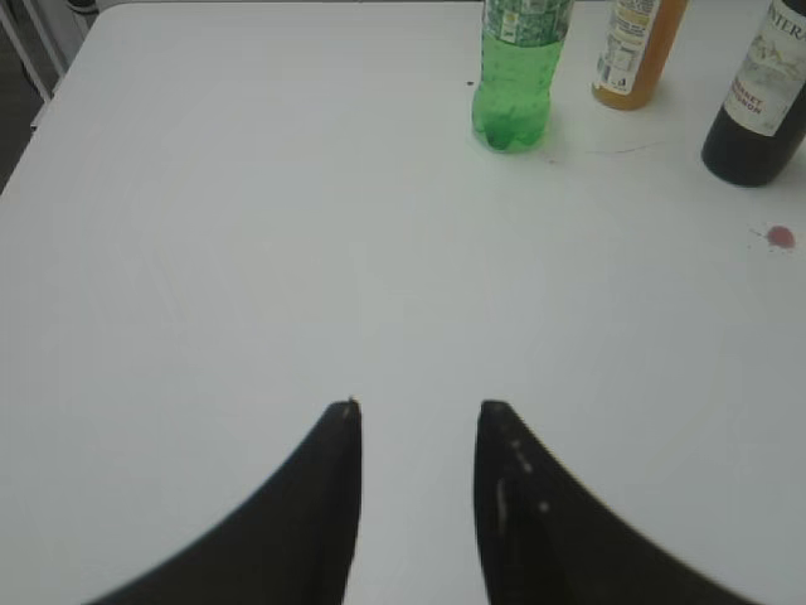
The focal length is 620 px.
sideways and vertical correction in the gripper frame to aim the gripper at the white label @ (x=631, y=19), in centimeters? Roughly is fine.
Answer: right: 15 centimeters / up: 9 centimeters
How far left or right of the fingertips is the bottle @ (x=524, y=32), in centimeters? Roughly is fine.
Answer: right: 7 centimeters
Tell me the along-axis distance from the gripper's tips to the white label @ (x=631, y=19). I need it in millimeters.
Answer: around 378 millimeters
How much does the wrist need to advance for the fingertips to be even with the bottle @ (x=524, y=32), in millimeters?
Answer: around 312 millimeters
